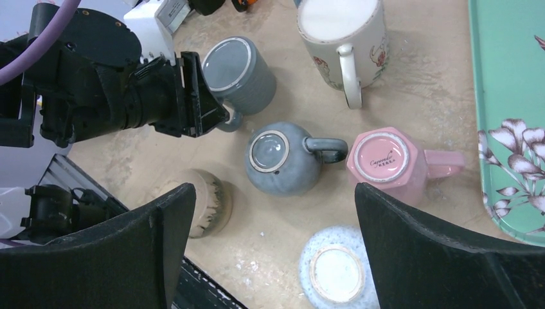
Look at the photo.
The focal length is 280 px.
Sideways adjustment for the pink mug seen at 389,162? Tell me briefly. Answer: 4.0 inches to the right or so.
does the grey mug seen at 239,76 fall within 20 inches of gripper tips Answer: yes
how far is the hand from the green flowered tray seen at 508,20 at the finger tips
Answer in a sentence. Answer: The green flowered tray is 15.1 inches away.
Please estimate how far the pink mug seen at 389,162 lies ahead of the gripper tips along its pointing axis. Tell me briefly. Answer: Approximately 2.8 inches.
